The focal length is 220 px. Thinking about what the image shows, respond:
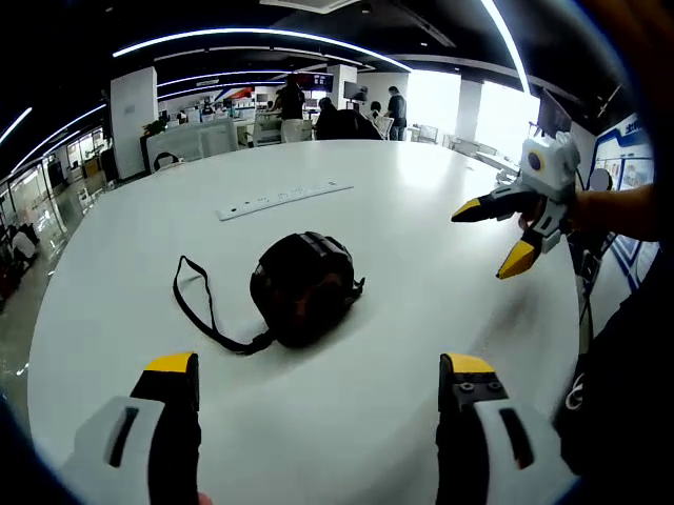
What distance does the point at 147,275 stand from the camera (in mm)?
229

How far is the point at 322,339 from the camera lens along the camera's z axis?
0.193 metres

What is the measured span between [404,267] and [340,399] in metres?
0.187

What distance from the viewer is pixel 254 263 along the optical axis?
0.267 meters

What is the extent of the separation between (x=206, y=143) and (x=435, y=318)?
1046 millimetres

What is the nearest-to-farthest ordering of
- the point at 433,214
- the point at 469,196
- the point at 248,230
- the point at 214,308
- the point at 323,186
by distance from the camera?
the point at 214,308 → the point at 248,230 → the point at 433,214 → the point at 323,186 → the point at 469,196

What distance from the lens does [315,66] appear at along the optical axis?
4.932 m

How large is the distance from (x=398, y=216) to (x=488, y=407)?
0.376 meters

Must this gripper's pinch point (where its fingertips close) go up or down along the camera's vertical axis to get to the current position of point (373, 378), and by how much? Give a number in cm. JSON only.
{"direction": "down", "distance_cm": 4.5}

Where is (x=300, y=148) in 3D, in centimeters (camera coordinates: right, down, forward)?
(-12.5, -44.2, 84.1)

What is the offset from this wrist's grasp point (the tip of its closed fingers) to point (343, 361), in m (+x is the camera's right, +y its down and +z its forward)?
(0.008, 0.033, 0.060)

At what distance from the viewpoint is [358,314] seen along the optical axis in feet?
0.714

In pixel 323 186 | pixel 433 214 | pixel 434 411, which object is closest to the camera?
pixel 434 411

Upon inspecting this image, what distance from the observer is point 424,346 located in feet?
0.616

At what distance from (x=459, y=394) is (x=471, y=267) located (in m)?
0.278

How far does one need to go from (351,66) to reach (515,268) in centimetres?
721.8

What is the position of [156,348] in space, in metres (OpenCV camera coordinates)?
(-0.173, 0.093, 0.155)

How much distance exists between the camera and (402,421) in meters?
0.131

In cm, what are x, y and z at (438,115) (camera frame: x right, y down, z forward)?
(275.5, -357.8, 434.3)

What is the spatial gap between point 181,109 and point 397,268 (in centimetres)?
668.8

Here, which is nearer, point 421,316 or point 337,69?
point 421,316

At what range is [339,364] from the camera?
173mm

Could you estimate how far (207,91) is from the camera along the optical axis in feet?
13.529

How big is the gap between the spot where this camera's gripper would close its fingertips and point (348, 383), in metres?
0.064

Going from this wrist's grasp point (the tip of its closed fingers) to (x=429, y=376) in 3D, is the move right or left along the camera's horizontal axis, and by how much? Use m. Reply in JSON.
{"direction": "right", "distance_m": 0.084}

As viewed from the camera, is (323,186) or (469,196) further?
(469,196)
